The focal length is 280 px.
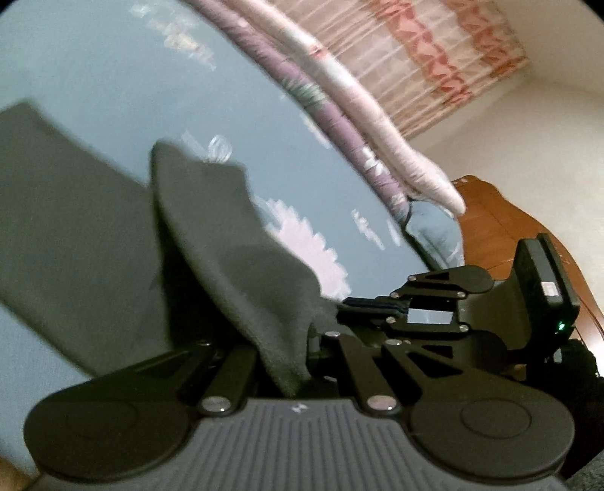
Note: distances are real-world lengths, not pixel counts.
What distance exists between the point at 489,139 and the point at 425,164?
1.43 m

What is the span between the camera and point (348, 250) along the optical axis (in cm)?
41.8

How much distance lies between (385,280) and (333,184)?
22.3cm

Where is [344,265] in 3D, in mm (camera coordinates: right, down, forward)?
(59, 13, 370)

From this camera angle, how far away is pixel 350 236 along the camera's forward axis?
46.6 cm

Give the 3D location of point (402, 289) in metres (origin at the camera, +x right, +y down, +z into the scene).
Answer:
(0.094, 0.030, 0.243)

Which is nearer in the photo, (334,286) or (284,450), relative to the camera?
(284,450)

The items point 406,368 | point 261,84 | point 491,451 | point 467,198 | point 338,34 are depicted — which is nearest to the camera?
point 491,451

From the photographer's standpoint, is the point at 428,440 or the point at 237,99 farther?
the point at 237,99

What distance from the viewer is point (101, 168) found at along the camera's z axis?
0.448 ft

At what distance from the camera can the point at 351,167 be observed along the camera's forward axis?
35.55 inches

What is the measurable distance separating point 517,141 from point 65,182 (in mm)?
2460

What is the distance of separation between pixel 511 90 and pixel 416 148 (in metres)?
1.29

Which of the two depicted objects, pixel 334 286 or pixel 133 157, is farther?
pixel 334 286

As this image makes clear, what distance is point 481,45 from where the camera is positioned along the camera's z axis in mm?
1610

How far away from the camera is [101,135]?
15.0 cm

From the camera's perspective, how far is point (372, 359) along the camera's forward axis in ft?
0.30

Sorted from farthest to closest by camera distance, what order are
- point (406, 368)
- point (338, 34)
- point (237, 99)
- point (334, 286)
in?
point (338, 34) > point (237, 99) > point (334, 286) > point (406, 368)

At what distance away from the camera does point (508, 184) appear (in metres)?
1.44

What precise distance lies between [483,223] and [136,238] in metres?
1.55

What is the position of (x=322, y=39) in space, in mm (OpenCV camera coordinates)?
(192, -1758, 1799)

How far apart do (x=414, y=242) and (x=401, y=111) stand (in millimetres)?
1699

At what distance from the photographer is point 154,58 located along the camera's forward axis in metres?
0.26
